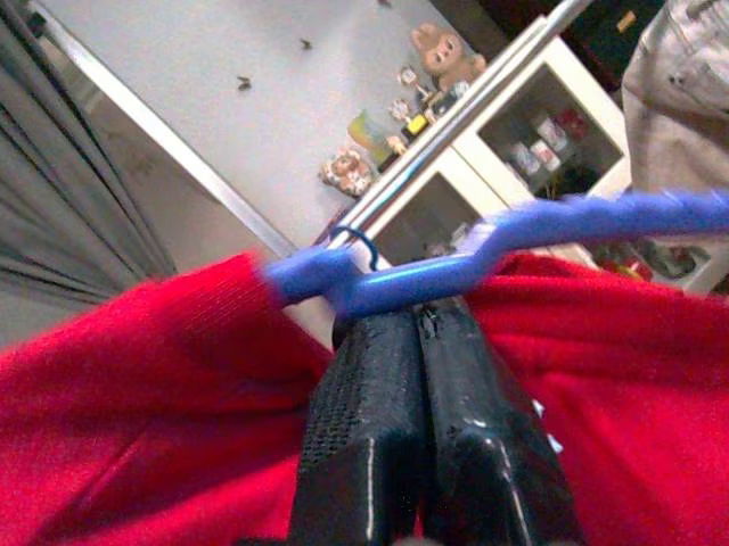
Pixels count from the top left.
Query: From where this photo was taken, how far away is the point at [196, 400]?
Result: Roughly 8.7 cm.
Query: What depth does the camera see the point at [318, 362] at?
Result: Roughly 9.2 cm.
Query: What's the distance from my viewpoint to the point at [325, 259]?
Result: Roughly 7.8 cm.
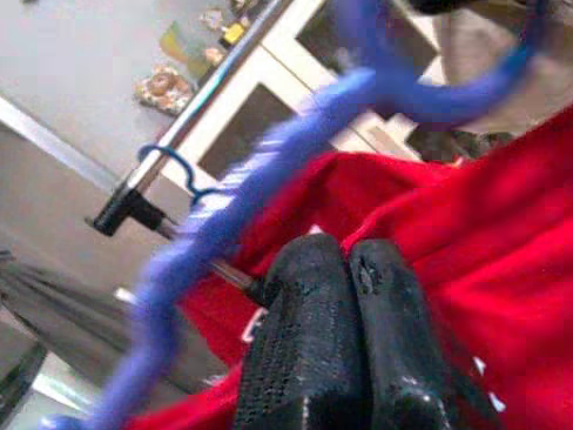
Query: From where this photo was taken, how far away is the point at [291, 295]?
Result: Roughly 7.2 cm.
Query: What depth does the camera see the point at [514, 284] at?
Result: Roughly 9.8 cm.
Query: What's the distance from my viewpoint to the point at [520, 321]?
Result: Roughly 9.7 cm.
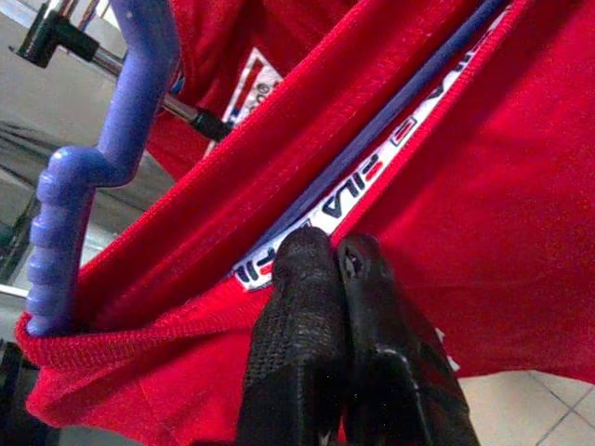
Query: From where this photo was taken, how far away is the point at [475, 52]?
Result: Roughly 9.6 cm.
Query: What depth does the camera see the point at [468, 189] at?
Result: Roughly 10.8 cm.
Query: What's the distance from my viewpoint to the point at [379, 322]?
Result: Roughly 6.3 cm.
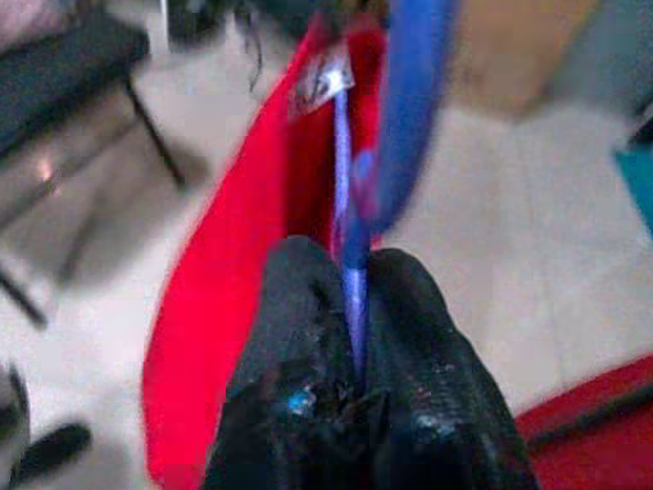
Query: From where this photo was taken, how far away is the point at [344, 391]?
Result: Roughly 6.3 cm.
Query: What depth does the camera see the point at [416, 302] at?
Result: Roughly 7.1 cm.
Query: What's the distance from my viewpoint to the point at [370, 412]?
Result: Roughly 6.3 cm.
